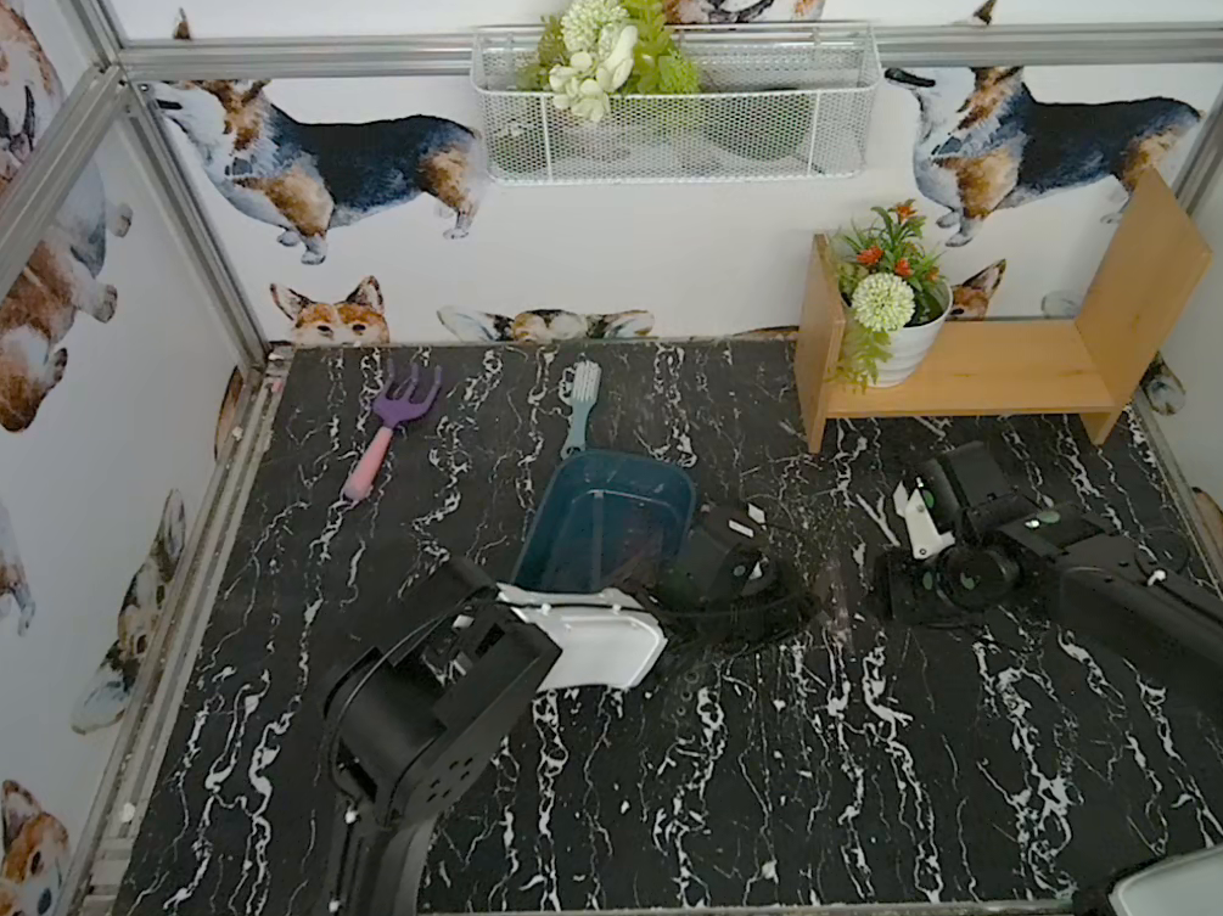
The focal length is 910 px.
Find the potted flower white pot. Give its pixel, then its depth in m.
(895, 294), 0.958 m
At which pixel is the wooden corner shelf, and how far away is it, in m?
(1089, 365), 1.116 m
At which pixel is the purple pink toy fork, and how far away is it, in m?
(392, 408), 1.171 m
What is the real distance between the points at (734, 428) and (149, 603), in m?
0.71
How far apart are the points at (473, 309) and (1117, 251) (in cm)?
81.6
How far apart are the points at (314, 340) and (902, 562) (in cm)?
88.0
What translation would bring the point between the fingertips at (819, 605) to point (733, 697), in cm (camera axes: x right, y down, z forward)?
-8.9, 9.3, -0.4
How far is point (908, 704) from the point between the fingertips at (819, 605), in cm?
13.2
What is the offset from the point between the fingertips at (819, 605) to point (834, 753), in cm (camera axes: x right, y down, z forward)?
0.6, 13.5, -4.4
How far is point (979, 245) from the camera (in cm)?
117.0
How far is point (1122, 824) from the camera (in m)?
0.84
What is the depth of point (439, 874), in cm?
81.6
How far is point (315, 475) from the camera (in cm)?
110.7
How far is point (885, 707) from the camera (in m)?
0.91
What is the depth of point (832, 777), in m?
0.87
